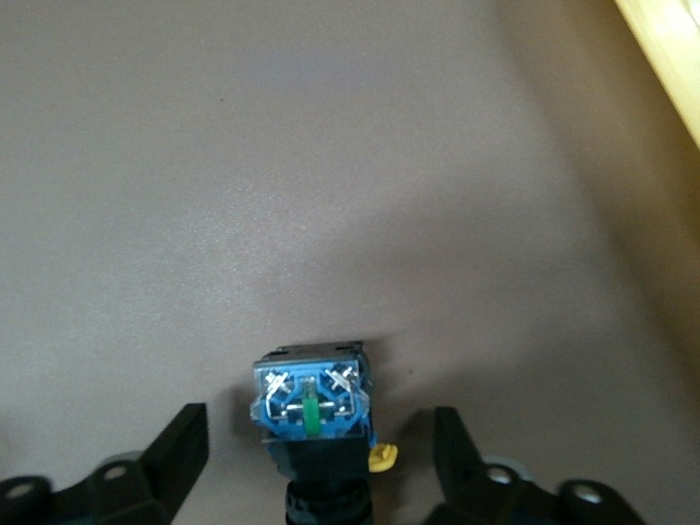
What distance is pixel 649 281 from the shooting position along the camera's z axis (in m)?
0.143

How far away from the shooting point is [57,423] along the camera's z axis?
0.556 feet

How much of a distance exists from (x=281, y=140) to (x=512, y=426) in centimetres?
13.4

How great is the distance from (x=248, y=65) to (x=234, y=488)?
0.162 meters

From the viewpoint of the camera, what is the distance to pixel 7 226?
16.9 cm

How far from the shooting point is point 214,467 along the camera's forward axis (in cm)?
16.4

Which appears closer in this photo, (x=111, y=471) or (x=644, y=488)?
(x=111, y=471)

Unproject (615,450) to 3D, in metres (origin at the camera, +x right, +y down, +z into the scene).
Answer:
(0.093, 0.066, 0.148)

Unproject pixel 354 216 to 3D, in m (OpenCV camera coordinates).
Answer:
(0.001, -0.018, 0.155)

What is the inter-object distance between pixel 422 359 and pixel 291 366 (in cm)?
5.1

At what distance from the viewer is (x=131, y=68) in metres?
0.162

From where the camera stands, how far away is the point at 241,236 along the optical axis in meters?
0.159

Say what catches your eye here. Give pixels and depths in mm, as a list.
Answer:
- button [310, 409]: 130 mm

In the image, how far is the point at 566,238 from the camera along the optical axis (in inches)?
5.77

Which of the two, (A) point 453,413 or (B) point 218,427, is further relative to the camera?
(B) point 218,427

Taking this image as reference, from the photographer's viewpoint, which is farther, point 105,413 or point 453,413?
point 105,413

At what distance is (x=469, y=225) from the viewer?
5.93 inches

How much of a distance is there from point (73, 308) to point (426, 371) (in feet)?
0.459
